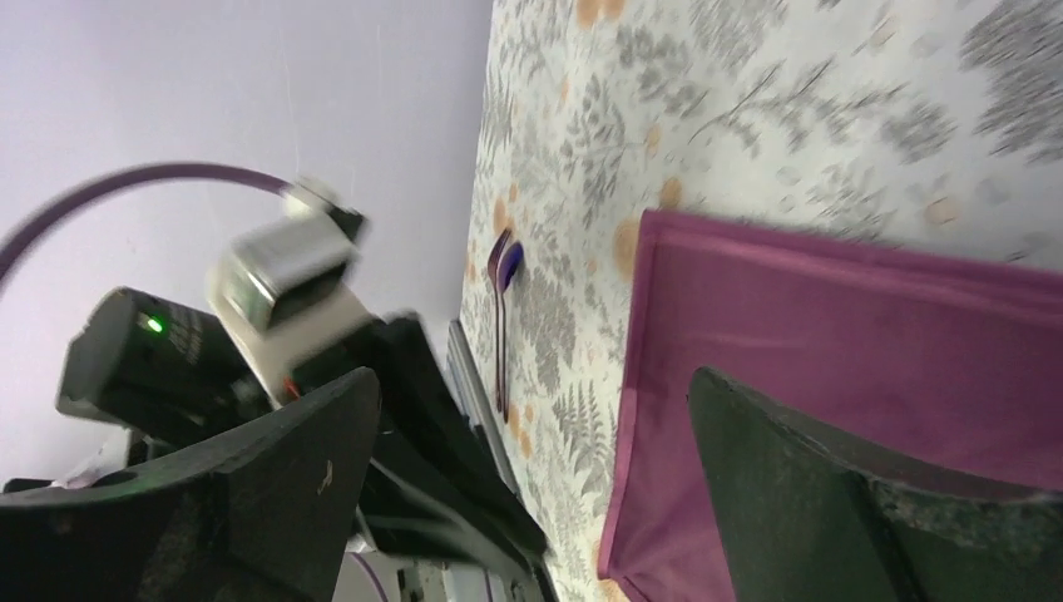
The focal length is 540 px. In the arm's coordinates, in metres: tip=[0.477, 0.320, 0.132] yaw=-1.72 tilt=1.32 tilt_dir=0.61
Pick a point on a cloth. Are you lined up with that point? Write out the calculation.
Cloth: pixel (846, 118)
Going straight down, the gripper lands at: (852, 345)
Offset right in the image ≈ -0.010 m
Offset up in the image ≈ 0.081 m
Image right, in the arm's axes = (cos(yaw), sin(yaw)) = (cos(-1.72), sin(-1.72)) = (-0.149, -0.989)
Image up, in the arm's axes = (-sin(yaw), cos(yaw)) = (0.989, -0.149)
Move = offset right × image right + offset up × image up = -0.010 × (-0.149, -0.989) + 0.081 × (0.989, -0.149) = (0.082, -0.002) m
Target = tip + move = (0.477, 0.320) + (0.082, -0.002) = (0.559, 0.318) m
Length of the move = √(0.082² + (-0.002)²) = 0.082 m
Lined up (within 0.02 m)? 0.082 ≥ 0.02, so no
